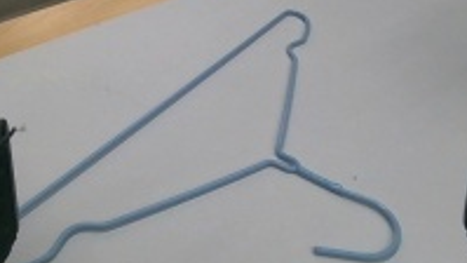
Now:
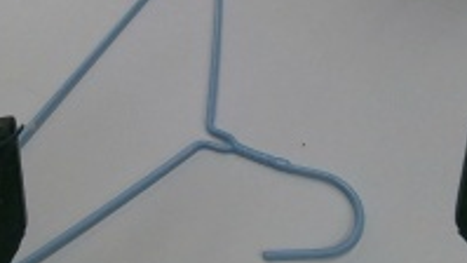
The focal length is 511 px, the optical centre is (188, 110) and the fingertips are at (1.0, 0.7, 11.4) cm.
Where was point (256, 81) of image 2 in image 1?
[320, 126]
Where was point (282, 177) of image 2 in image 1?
[335, 197]
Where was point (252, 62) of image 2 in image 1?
[318, 112]
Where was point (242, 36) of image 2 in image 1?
[312, 92]
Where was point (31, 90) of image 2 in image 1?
[135, 102]
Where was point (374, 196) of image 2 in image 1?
[413, 222]
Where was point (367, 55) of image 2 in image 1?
[416, 121]
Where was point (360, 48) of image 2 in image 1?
[410, 115]
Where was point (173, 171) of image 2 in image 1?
[243, 179]
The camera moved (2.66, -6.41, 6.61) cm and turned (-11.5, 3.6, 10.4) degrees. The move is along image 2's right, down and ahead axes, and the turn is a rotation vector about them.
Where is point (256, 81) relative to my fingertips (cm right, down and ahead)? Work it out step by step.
Match in image 1: (320, 126)
Lens distortion: small
Without the rotation = (320, 126) rotated by (11.5, -3.6, -10.4) degrees = (280, 2)
Parallax in y = 2 - 81 = -79 px
Pixels from centre = 2 - 110 = -108 px
Depth = (focal length × move down - pixels from centre × move ahead) / parallax = (511 × (-6.41) - (-108) × 6.61) / (-79) = (-3275.51 - (-713.88)) / (-79) = -2561.63 / (-79) = 32.4 cm
Right of the camera = (x - centre x) × depth / focal length = (256 - 188) × 32.4 / 511 = 4.3 cm
Down from the camera = (y - centre y) × depth / focal length = (81 - 110) × 32.4 / 511 = -1.8 cm
From the fingertips = (right, down, depth) - fingertips = (4.3, -1.8, 32.4) - (1.0, 0.7, 11.4) = (3.3, -2.5, 21.0) cm
Between the fingers? no
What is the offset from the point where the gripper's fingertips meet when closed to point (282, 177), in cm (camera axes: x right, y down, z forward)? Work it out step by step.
Match in image 1: (335, 197)
Lens distortion: small
Without the rotation = (335, 197) rotated by (11.5, -3.6, -10.4) degrees = (303, 69)
Parallax in y = 69 - 177 = -108 px
Pixels from centre = 69 - 110 = -41 px
Depth = (focal length × move down - pixels from centre × move ahead) / parallax = (511 × (-6.41) - (-41) × 6.61) / (-108) = (-3275.51 - (-271.01)) / (-108) = -3004.5 / (-108) = 27.8 cm
Right of the camera = (x - centre x) × depth / focal length = (282 - 188) × 27.8 / 511 = 5.1 cm
Down from the camera = (y - centre y) × depth / focal length = (177 - 110) × 27.8 / 511 = 3.6 cm
From the fingertips = (right, down, depth) - fingertips = (5.1, 3.6, 27.8) - (1.0, 0.7, 11.4) = (4.1, 2.9, 16.4) cm
Between the fingers? no
